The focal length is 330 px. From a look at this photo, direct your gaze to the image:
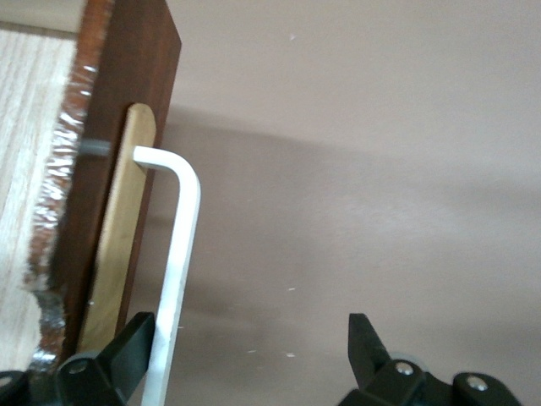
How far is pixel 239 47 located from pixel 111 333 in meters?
0.272

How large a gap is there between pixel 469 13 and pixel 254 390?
0.400 m

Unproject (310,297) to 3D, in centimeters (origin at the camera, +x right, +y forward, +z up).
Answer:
(3.2, 28.0, -7.8)

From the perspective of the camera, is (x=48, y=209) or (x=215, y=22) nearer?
(x=48, y=209)

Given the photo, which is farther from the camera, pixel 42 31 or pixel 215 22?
pixel 215 22

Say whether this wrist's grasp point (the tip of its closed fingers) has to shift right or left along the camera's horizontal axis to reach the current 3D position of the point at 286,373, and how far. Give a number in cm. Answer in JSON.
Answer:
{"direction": "right", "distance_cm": 2.2}

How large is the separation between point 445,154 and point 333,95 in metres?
0.115

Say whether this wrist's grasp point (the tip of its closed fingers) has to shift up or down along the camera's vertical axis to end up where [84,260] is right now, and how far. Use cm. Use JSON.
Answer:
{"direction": "up", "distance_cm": 4.0}

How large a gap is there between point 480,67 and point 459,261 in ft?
0.607

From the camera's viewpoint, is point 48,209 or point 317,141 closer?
point 48,209

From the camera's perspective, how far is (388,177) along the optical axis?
294mm

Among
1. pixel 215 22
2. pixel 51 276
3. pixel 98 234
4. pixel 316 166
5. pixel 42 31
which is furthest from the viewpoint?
pixel 215 22

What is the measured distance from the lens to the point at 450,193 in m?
0.291

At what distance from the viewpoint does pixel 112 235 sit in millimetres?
143

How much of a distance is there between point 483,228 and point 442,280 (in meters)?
0.059

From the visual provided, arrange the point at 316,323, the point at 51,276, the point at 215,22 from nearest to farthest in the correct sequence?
the point at 51,276 → the point at 316,323 → the point at 215,22

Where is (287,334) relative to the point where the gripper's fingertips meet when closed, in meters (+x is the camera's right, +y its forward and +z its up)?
(0.023, 0.112, -0.046)

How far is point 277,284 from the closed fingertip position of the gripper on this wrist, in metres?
0.119

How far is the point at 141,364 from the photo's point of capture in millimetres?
138

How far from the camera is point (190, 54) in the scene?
31.6cm

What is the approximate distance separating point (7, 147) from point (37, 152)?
0.067ft

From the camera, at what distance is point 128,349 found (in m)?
0.126

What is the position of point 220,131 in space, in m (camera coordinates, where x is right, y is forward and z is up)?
(-0.049, 0.304, 0.070)

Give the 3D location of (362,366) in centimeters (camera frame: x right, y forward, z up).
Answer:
(3.5, 12.6, -6.2)

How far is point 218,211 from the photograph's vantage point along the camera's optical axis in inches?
11.53

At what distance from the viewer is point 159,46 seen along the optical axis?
6.77 inches

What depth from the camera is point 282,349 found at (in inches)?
10.81
